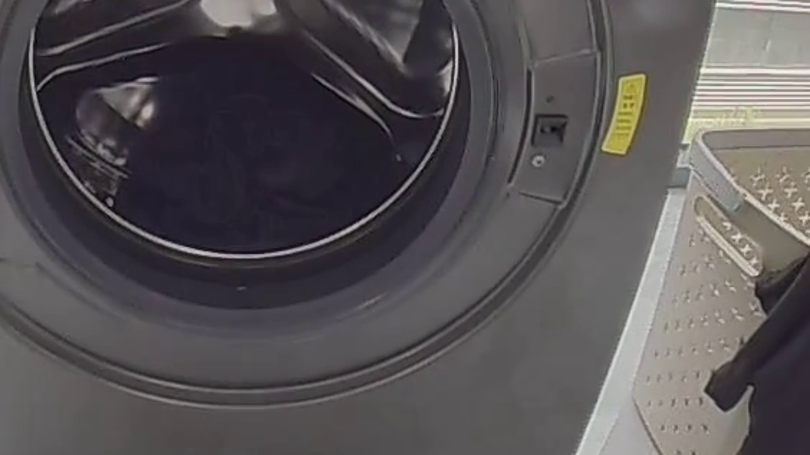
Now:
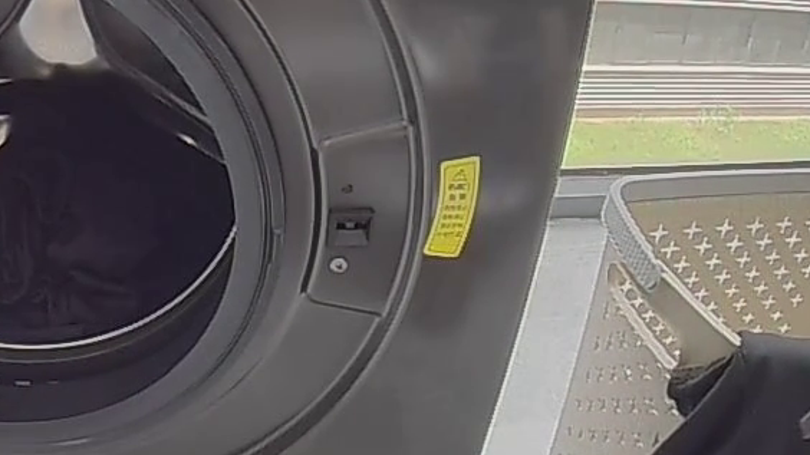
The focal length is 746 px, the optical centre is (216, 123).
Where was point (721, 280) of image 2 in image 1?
[786, 213]
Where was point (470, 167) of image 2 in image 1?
[639, 82]
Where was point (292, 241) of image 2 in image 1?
[506, 140]
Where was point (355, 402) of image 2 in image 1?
[536, 280]
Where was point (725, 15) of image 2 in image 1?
[764, 4]
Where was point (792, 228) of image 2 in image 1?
out of view
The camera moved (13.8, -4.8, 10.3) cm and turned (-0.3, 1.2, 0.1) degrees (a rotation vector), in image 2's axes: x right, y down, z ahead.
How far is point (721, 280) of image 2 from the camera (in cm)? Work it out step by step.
Same point in image 1: (786, 213)
Lens distortion: too large to triangulate
Depth by eye ≈ 67.3 cm
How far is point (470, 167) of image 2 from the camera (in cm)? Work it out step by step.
Same point in image 1: (639, 82)
Lens distortion: too large to triangulate
Depth by eye ≈ 33.3 cm
